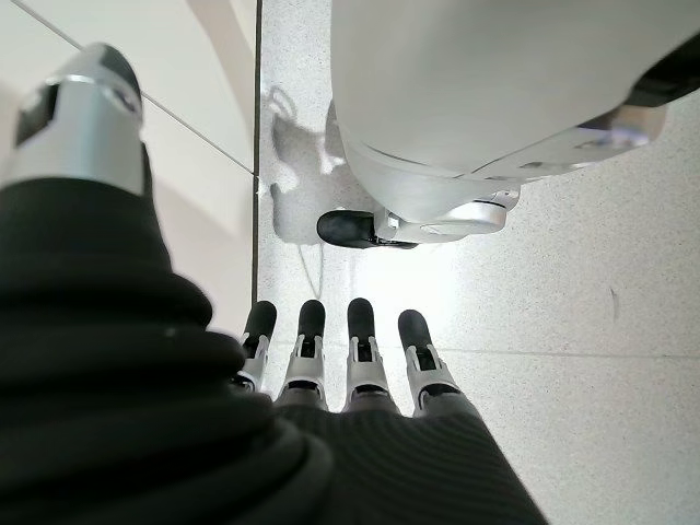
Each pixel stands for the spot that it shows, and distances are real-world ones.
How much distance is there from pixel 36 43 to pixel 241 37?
0.358 m

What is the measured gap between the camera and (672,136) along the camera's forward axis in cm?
62.1

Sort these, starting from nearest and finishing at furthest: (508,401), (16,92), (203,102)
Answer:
(16,92), (203,102), (508,401)

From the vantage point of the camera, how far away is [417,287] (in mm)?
609

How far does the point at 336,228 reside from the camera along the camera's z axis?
1.931 feet

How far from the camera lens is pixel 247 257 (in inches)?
20.86

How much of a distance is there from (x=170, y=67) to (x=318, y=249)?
0.363 meters

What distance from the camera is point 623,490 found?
0.586 meters

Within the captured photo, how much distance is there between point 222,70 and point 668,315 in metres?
0.804

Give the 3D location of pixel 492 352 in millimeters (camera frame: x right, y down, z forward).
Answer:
(283, 187, 599)

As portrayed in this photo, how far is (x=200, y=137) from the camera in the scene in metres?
0.393

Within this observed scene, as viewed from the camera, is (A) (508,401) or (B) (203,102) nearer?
(B) (203,102)

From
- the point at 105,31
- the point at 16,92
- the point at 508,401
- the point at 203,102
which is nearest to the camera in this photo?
the point at 16,92

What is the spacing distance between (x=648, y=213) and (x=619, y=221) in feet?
0.167

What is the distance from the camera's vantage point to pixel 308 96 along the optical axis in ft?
2.071

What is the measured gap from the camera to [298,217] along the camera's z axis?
0.622 metres

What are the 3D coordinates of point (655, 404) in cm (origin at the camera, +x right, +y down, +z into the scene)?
(54.9, 26.9, 59.4)

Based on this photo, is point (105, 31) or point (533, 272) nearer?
point (105, 31)

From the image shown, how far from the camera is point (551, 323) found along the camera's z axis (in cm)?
60.1

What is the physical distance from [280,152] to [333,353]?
373 millimetres

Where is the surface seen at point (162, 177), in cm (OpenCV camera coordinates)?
(-15.0, -6.0, 31.8)

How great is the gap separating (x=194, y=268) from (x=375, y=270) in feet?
1.088

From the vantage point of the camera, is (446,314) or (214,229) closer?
(214,229)
